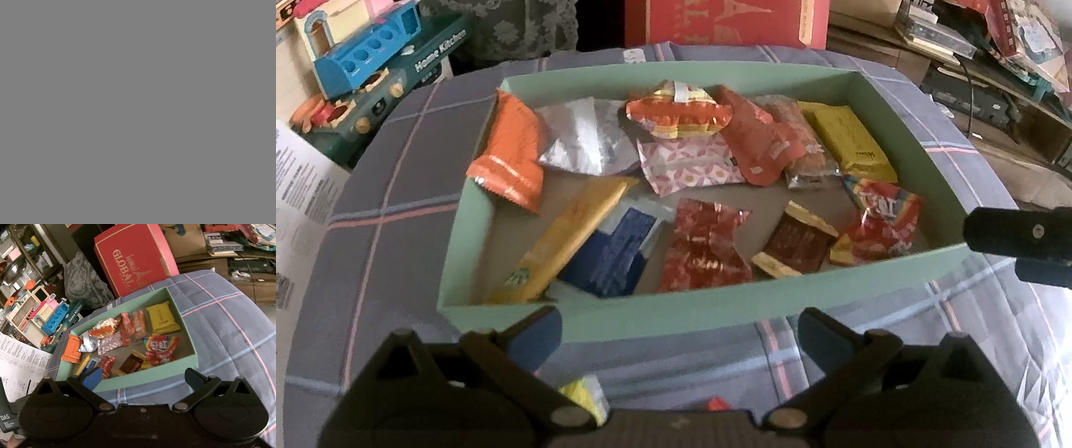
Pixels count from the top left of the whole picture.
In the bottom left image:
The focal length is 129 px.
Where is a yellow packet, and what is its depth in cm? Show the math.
Location: (162, 319)
Edges: (150, 322), (173, 315)
Span in the image = sqrt((173 - 150)^2 + (322 - 315)^2) = 24 px
True span: about 6.1 cm
Distance = focal length * true span / span in the image = 129 * 6.1 / 24 = 32.8 cm
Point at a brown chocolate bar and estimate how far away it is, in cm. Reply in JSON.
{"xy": [131, 363], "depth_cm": 30.0}
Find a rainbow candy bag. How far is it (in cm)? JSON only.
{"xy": [160, 344], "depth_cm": 27.3}
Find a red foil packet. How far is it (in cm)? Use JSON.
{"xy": [107, 365], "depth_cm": 30.2}
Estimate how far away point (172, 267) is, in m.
0.52
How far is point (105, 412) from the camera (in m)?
0.05
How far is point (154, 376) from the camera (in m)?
0.24
